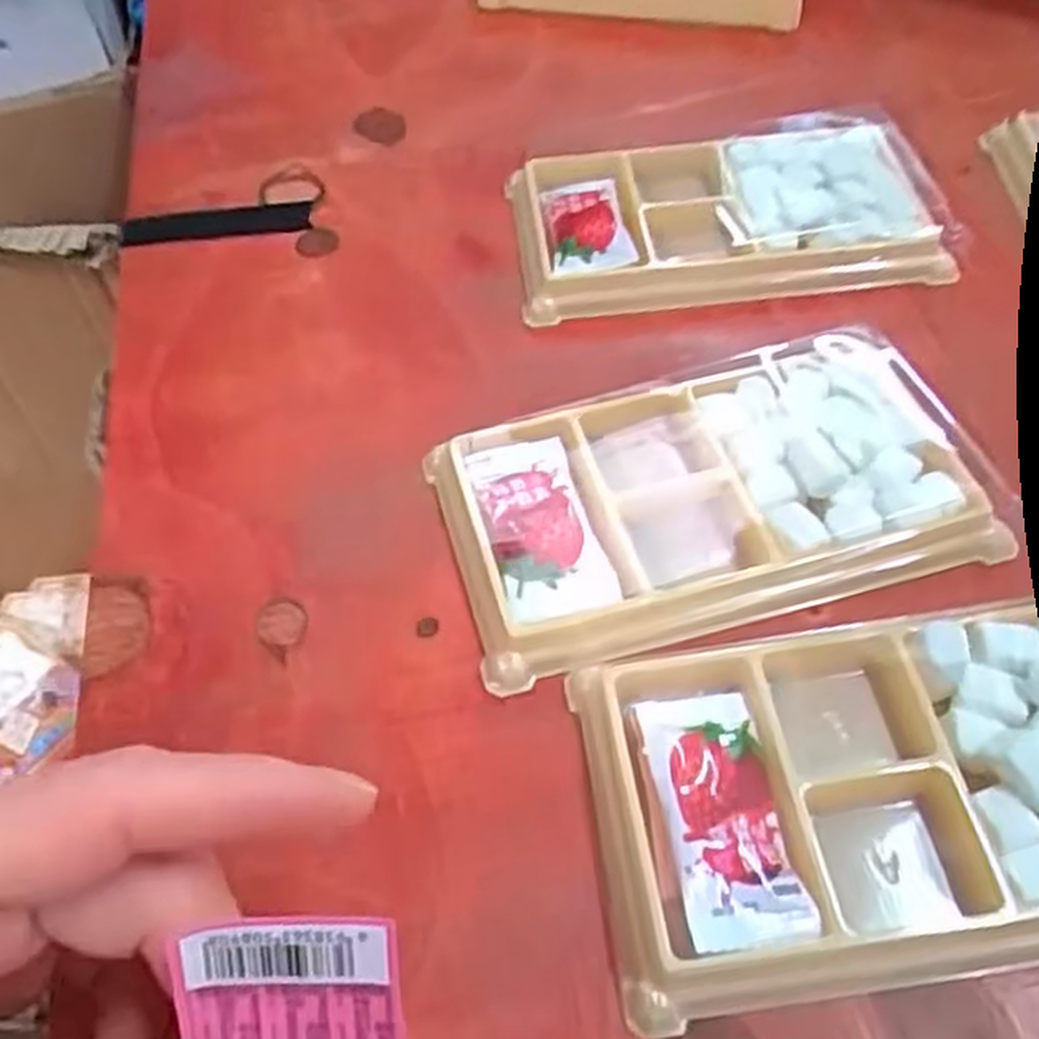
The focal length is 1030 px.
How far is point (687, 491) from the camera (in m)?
0.263
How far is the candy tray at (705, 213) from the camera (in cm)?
34.9
